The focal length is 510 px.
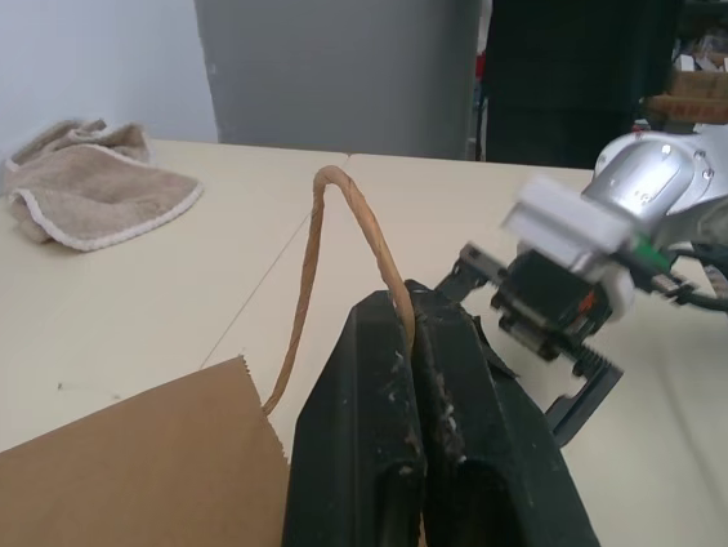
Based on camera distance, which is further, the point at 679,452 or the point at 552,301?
the point at 679,452

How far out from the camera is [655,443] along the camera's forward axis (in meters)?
0.317

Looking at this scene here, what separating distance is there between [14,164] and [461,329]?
0.752m

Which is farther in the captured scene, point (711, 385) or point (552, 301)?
point (711, 385)

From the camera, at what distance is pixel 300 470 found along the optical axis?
0.061 metres

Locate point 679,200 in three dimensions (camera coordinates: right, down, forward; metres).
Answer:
(0.157, -0.036, 0.253)

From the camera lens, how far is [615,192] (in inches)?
9.92

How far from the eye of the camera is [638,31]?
0.889m

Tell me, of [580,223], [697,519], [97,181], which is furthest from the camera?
[97,181]

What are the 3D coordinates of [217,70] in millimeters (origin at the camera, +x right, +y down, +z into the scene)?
(-308, -425, 1063)

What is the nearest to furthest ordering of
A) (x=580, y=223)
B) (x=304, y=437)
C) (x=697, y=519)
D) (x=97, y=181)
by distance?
(x=304, y=437), (x=580, y=223), (x=697, y=519), (x=97, y=181)

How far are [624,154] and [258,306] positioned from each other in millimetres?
304

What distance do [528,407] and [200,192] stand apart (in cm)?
63.1

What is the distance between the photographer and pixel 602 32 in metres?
0.895

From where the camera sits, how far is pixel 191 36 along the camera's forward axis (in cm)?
100.4

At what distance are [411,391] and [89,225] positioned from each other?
58.1cm

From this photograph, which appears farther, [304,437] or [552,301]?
[552,301]

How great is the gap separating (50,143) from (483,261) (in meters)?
0.671

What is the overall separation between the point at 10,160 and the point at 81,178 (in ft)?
0.394

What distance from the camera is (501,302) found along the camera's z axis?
10.01 inches

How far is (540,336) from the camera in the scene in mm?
258

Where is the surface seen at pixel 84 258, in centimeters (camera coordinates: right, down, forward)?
(-28.8, -1.5, 52.4)

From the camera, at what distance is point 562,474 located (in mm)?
59
